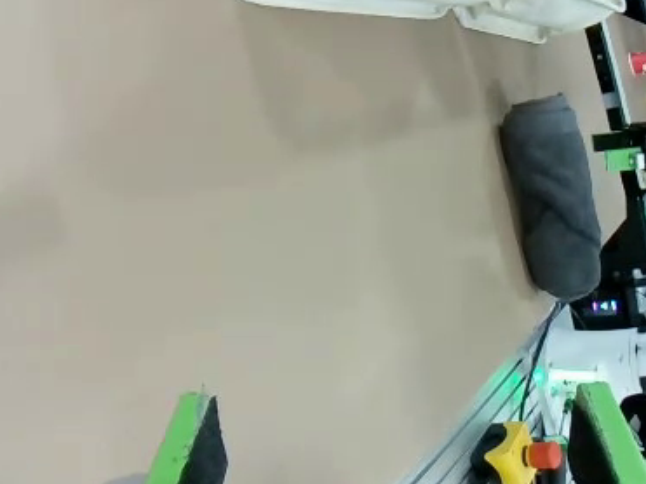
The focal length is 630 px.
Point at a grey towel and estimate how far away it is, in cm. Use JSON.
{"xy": [551, 194], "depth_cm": 60.6}
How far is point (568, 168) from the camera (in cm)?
60.6
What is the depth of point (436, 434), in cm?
45.0
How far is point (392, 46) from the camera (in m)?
0.485
